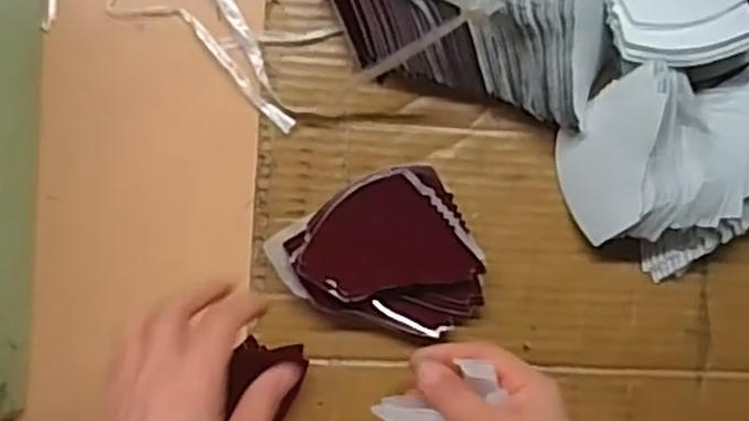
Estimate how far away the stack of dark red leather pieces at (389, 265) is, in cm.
48.4
